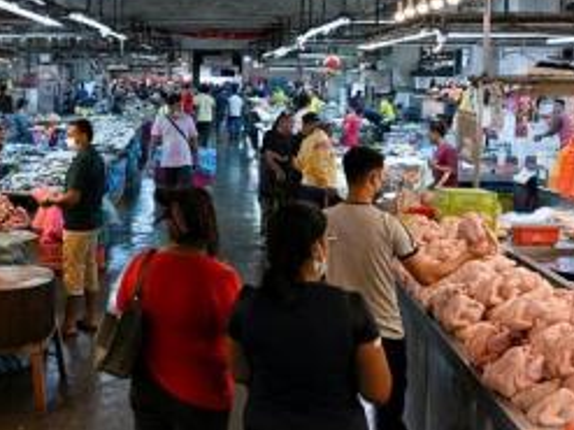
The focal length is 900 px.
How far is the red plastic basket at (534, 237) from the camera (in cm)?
648.8
